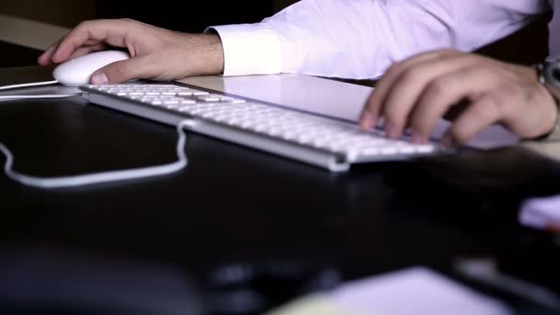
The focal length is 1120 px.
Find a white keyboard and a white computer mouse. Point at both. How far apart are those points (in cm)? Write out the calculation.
White keyboard: pixel (257, 125), depth ≈ 91.7 cm
White computer mouse: pixel (86, 66), depth ≈ 118.1 cm
Difference across the image ≈ 19.9 cm
Depth difference = 118.1 - 91.7 = 26.4 cm
Total distance = √(difference across the image² + depth difference²) = √(19.9² + 26.4²) = 33.1 cm
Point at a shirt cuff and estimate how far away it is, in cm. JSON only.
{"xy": [249, 49], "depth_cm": 129.0}
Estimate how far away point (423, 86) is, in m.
0.873
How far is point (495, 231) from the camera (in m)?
0.744
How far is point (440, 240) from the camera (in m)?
0.730
